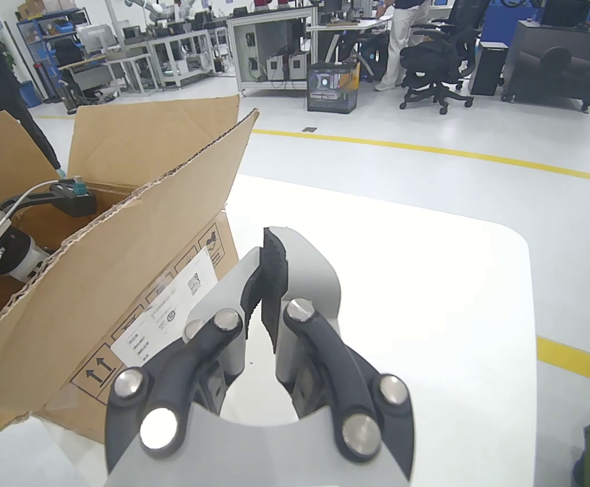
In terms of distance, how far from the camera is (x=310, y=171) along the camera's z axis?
1.806 meters

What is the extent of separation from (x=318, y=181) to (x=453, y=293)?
1.403 m

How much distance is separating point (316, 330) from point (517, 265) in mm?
461

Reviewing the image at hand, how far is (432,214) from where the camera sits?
1.661 ft

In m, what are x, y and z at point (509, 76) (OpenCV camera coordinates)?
(1.864, -1.448, 2.406)

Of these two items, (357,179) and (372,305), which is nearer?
(372,305)

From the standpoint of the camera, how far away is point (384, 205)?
1.749ft

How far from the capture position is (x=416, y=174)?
1.709 m

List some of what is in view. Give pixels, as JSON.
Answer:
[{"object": "box", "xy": [102, 244]}]

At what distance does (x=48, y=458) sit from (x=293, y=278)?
1170mm

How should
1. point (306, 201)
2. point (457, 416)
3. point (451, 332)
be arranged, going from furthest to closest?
1. point (306, 201)
2. point (451, 332)
3. point (457, 416)

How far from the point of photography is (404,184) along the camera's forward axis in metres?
1.640

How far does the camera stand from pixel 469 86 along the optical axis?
8.744ft

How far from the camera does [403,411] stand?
0.067m

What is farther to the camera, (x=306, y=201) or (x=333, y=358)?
(x=306, y=201)

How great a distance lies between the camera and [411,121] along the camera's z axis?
7.502 feet

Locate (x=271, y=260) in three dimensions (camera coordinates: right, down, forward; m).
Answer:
(-0.011, 0.008, 0.110)

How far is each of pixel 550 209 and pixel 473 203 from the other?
37.5 cm
